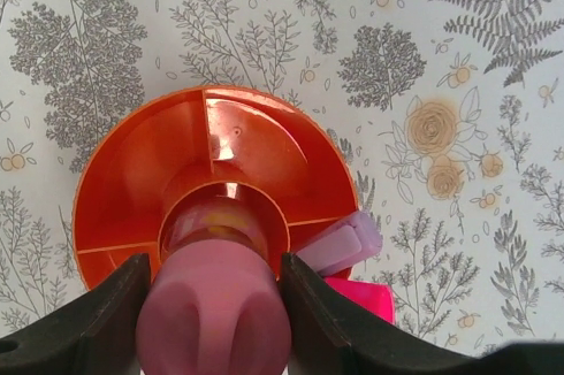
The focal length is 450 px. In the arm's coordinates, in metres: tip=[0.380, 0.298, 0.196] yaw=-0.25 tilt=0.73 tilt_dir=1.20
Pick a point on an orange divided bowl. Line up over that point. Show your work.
Orange divided bowl: pixel (192, 139)
Where the gripper would land: (216, 263)
Gap right in the picture: about -0.003 m
Gap up in the picture: about 0.040 m
Picture right, in the arm's axes = (cos(yaw), sin(yaw)) = (cos(-0.25), sin(-0.25)) = (0.969, -0.247)
Picture up, in the arm's axes = (-sin(yaw), cos(yaw)) = (0.247, 0.969)
Move = gap right * picture right + gap up * picture up = -0.003 * (0.969, -0.247) + 0.040 * (0.247, 0.969) = (0.007, 0.040) m
Goal = tip + move = (0.380, 0.298) + (0.007, 0.040) = (0.387, 0.338) m
Length of the move = sqrt(0.007^2 + 0.040^2) = 0.041 m
Already lined up (within 0.02 m)? 0.041 >= 0.02, so no
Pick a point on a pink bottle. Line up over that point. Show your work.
Pink bottle: pixel (213, 333)
Where the gripper would land: (216, 263)
Gap right in the picture: about -0.005 m
Gap up in the picture: about -0.004 m
Picture right, in the arm's axes = (cos(yaw), sin(yaw)) = (cos(-0.25), sin(-0.25)) = (0.969, -0.247)
Picture up, in the arm's axes = (-sin(yaw), cos(yaw)) = (0.247, 0.969)
Move = gap right * picture right + gap up * picture up = -0.005 * (0.969, -0.247) + (-0.004) * (0.247, 0.969) = (-0.006, -0.003) m
Goal = tip + move = (0.380, 0.298) + (-0.006, -0.003) = (0.374, 0.295) m
Length of the move = sqrt((-0.006)^2 + (-0.003)^2) = 0.007 m
Already lined up (within 0.02 m)? 0.007 < 0.02, so yes
